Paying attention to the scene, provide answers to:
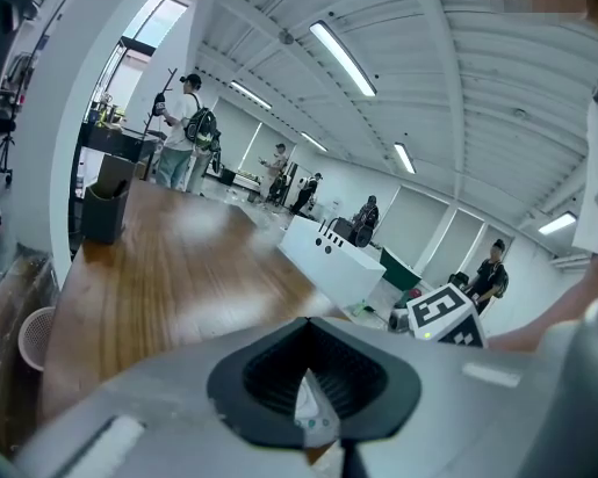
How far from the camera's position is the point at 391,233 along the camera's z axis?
4.246 metres

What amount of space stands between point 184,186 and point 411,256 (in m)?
5.183

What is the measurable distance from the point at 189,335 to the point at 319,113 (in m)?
4.600

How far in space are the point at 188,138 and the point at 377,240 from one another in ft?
14.945

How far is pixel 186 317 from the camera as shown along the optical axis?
245mm

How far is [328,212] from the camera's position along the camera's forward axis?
4781mm

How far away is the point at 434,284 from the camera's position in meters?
3.521

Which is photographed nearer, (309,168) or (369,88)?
(369,88)

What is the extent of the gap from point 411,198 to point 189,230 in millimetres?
4865

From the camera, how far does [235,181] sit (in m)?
4.896

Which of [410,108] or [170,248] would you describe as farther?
[410,108]

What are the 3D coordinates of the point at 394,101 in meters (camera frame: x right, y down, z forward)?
(1.435, -2.049, 1.990)

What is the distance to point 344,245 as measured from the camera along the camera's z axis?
2.326 m

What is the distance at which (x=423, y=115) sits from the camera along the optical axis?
1917 millimetres

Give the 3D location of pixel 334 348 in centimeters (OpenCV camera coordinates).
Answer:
(1.8, 5.6, 8.2)

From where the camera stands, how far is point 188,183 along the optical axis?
286.1 cm

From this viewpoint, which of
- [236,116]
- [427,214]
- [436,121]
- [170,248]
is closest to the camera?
[170,248]

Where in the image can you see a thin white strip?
(312, 413)
